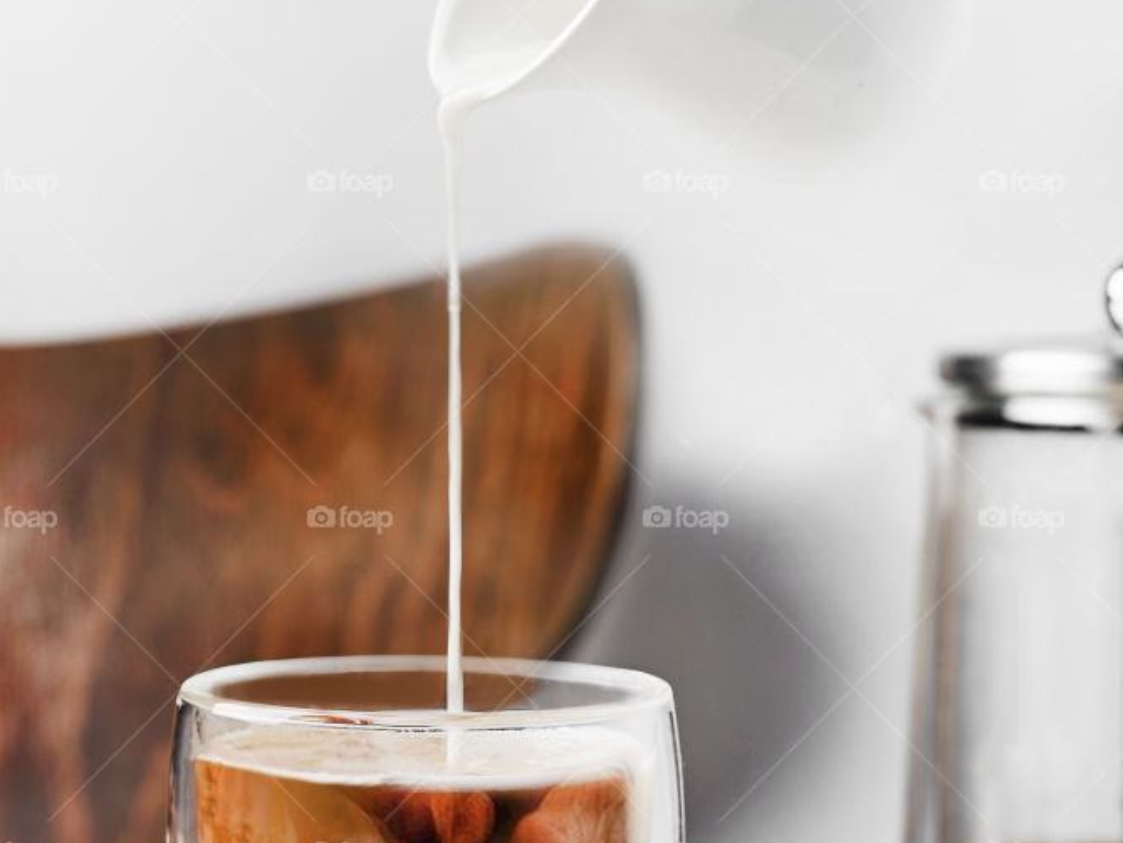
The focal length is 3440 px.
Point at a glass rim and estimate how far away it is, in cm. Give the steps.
Position in the image: (428, 719)
Endpoints: (178, 691), (673, 699)
Apparent size = √((673 - 178)² + (699 - 691)²) = 495 px
True size ≈ 9.0 cm
Distance = focal length × true size / apparent size = 3440 × 9.0 / 495 = 62.5 cm
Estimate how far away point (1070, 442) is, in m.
0.849
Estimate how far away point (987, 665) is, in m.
0.872
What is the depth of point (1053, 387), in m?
0.807
